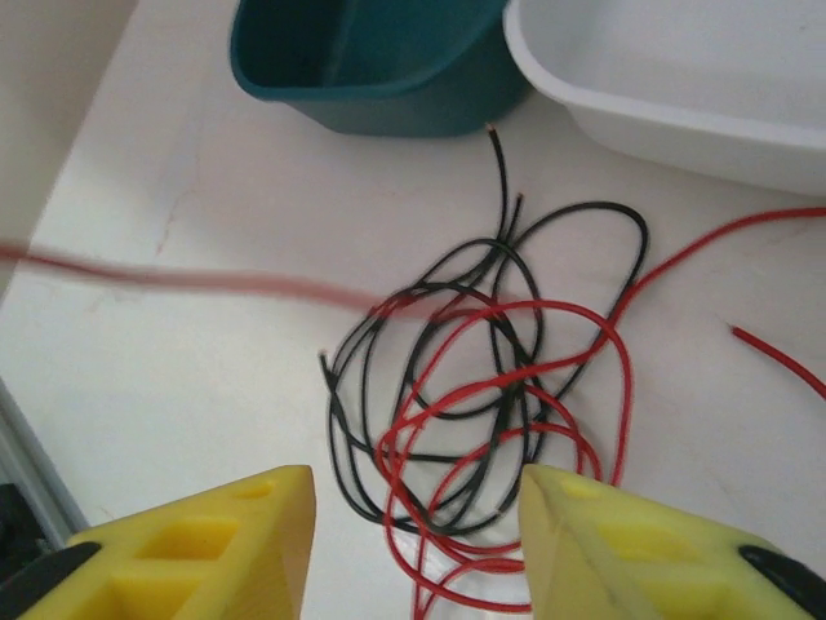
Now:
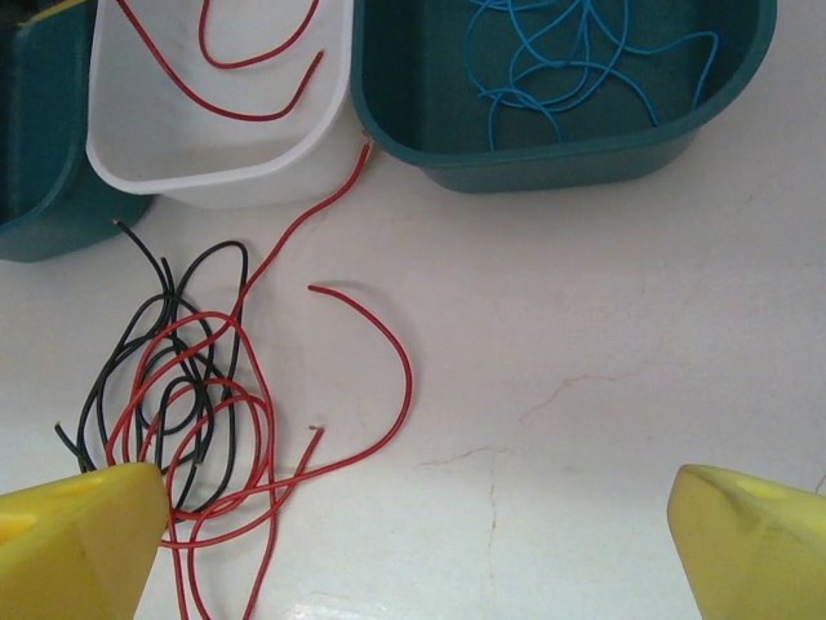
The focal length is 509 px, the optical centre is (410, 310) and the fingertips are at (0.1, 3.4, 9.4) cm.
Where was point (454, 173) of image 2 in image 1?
out of view
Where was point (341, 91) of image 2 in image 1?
out of view
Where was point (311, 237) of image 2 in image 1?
[765, 251]
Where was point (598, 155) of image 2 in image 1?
out of view
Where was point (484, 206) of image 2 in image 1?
out of view
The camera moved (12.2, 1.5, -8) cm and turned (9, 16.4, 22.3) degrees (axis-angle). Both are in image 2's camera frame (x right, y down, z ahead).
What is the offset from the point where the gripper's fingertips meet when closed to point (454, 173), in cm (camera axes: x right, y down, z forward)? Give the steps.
Match in image 1: out of view, so can't triangulate
Estimated depth: about 22.0 cm
Right of the camera = (x - centre x) * depth / focal length = (454 - 410) * 22.0 / 509 = 1.9 cm
Down from the camera = (y - centre y) * depth / focal length = (173 - 310) * 22.0 / 509 = -5.9 cm
Offset = (right, down, depth) - fingertips = (1.9, -5.9, 22.0) - (0.1, 3.4, 9.4) = (1.8, -9.3, 12.6) cm
If I closed now, would that point be between the fingertips? no
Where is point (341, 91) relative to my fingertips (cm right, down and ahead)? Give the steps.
Match in image 1: out of view, so can't triangulate
Estimated depth: about 23.0 cm
Right of the camera = (x - centre x) * depth / focal length = (341 - 410) * 23.0 / 509 = -3.1 cm
Down from the camera = (y - centre y) * depth / focal length = (91 - 310) * 23.0 / 509 = -9.9 cm
Offset = (right, down, depth) - fingertips = (-3.1, -9.9, 23.0) - (0.1, 3.4, 9.4) = (-3.2, -13.3, 13.6) cm
If I closed now, would that point be between the fingertips? no
